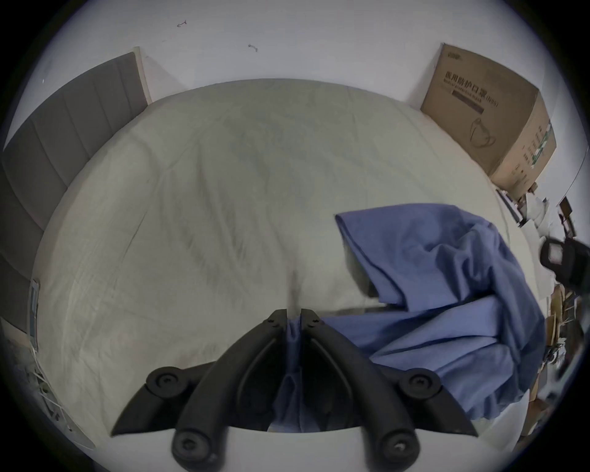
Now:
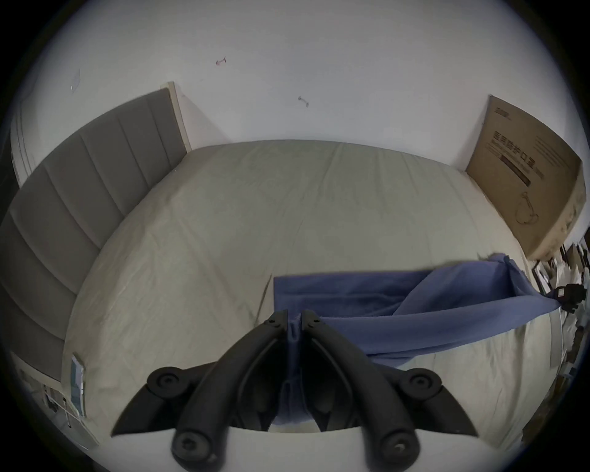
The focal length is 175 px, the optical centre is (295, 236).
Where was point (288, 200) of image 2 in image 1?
[226, 104]
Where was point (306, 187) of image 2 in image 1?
[244, 98]
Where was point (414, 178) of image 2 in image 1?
[355, 97]
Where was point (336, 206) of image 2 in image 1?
[267, 102]
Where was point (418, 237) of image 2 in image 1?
[346, 118]
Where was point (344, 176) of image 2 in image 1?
[281, 91]
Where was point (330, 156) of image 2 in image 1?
[274, 84]
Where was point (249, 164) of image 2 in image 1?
[200, 96]
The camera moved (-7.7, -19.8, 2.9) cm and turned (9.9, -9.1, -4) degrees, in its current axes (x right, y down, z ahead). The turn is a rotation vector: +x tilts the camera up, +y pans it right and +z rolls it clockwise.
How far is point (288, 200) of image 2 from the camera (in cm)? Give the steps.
In image 1: (226, 104)
Lens distortion: too large to triangulate
Estimated depth ≈ 38.6 cm
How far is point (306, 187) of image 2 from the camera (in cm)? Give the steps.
In image 1: (244, 98)
Lens distortion: too large to triangulate
Estimated depth ≈ 41.7 cm
